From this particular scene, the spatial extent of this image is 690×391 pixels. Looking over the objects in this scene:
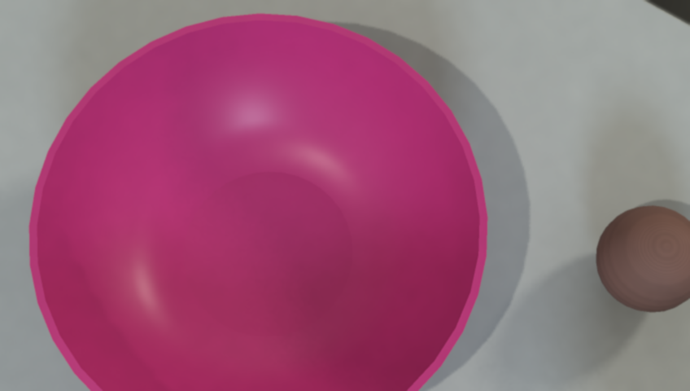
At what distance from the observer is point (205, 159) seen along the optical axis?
435 millimetres

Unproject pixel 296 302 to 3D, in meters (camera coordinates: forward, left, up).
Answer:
(0.421, 0.020, -0.044)

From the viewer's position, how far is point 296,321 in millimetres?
418

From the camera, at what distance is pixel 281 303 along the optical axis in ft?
1.379

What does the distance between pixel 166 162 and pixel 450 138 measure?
0.122 meters

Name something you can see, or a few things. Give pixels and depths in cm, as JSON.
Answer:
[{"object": "ball", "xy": [646, 258], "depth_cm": 38.8}]

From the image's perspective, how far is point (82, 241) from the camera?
0.401 meters

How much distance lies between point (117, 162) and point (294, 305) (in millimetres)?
93

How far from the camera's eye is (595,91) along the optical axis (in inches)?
17.79

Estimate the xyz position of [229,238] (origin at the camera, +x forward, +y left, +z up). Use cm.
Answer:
(42.8, 4.9, -1.8)

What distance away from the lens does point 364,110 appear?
42.1cm

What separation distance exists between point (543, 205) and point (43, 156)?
0.716ft

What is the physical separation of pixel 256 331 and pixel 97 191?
0.283ft

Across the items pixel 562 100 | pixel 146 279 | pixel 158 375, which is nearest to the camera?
pixel 158 375

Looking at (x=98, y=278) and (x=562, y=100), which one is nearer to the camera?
(x=98, y=278)

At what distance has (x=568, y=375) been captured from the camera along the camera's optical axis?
41.6cm

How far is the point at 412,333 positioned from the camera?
1.289ft

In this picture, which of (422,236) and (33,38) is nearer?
(422,236)
